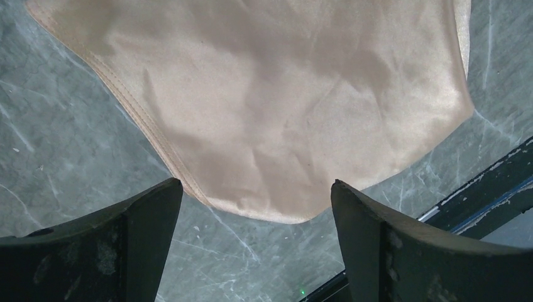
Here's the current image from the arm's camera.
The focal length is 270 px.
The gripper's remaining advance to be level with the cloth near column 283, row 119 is 0.087 meters.
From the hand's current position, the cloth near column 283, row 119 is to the right.
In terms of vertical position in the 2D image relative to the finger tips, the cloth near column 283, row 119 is further up.
